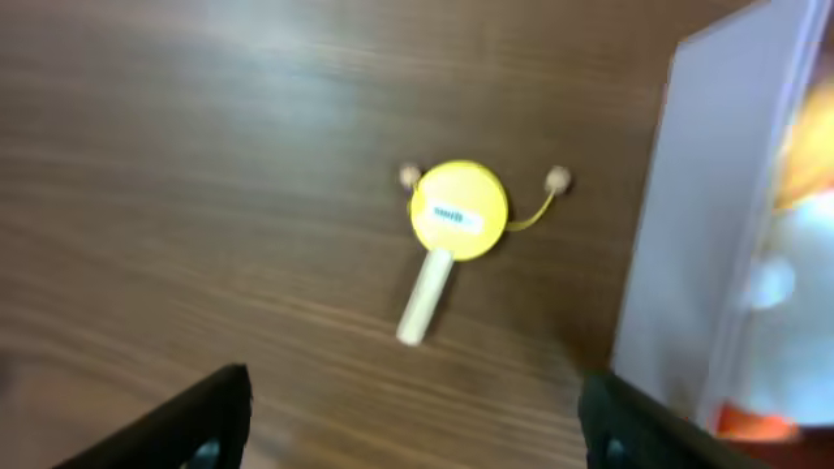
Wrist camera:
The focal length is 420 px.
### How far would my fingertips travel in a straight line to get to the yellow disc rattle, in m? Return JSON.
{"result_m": 0.137}

